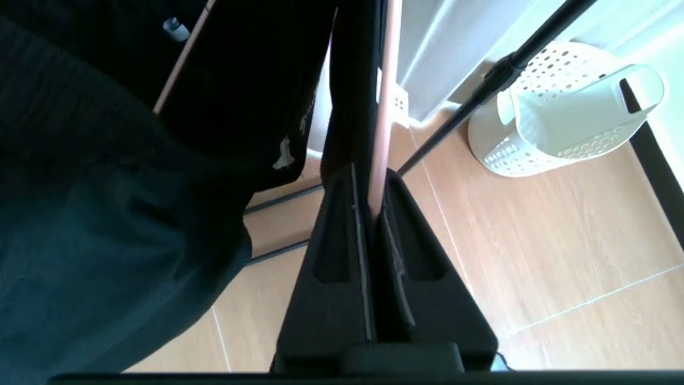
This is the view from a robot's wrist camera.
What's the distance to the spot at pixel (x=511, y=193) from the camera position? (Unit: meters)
1.279 meters

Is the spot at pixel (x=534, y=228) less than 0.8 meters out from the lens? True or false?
false

